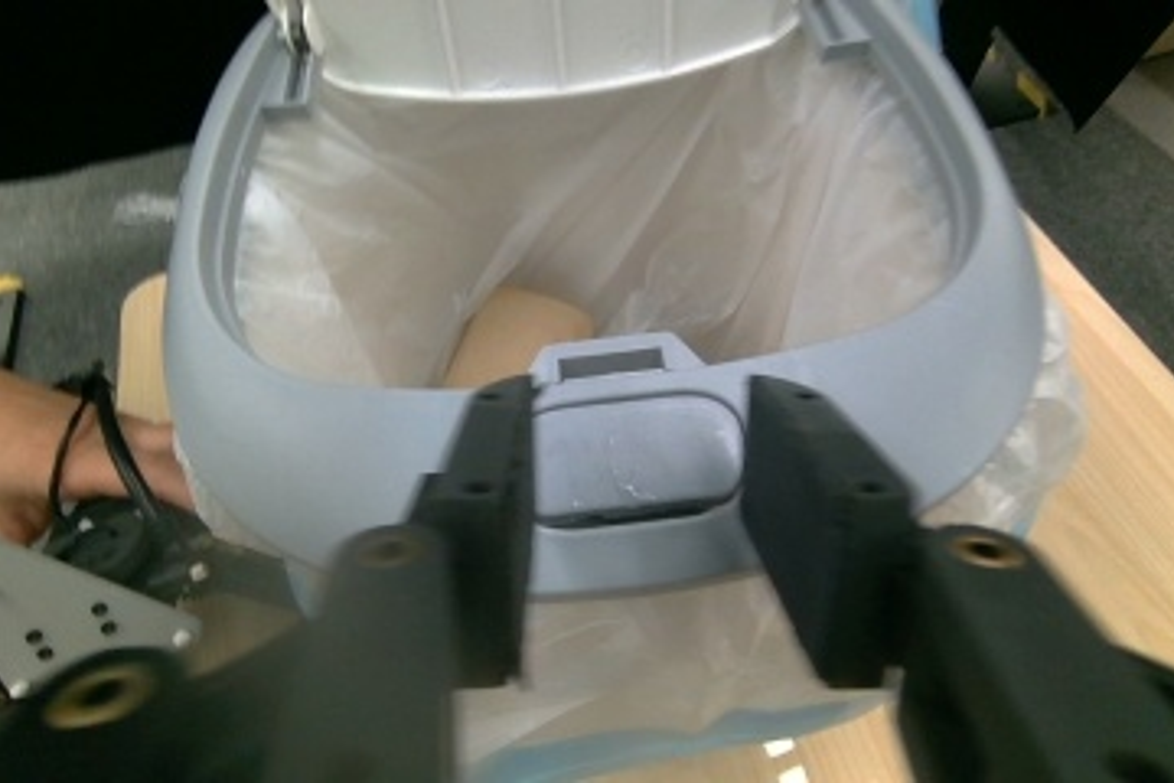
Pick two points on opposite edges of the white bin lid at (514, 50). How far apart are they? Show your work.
Physical size ≈ 13.2 cm
Opposite edges: (314, 50), (754, 50)
Apparent size = 754 − 314 = 440 px
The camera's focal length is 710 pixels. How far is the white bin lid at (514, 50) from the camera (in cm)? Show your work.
Depth = focal length × physical size ÷ apparent size = 710 × 13.2 ÷ 440 = 21.3 cm
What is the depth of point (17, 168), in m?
1.241
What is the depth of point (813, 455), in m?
0.080
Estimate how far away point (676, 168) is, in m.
0.272
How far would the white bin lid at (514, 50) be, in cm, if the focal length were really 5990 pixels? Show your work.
Depth = focal length × physical size ÷ apparent size = 5990 × 13.2 ÷ 440 = 179.7 cm
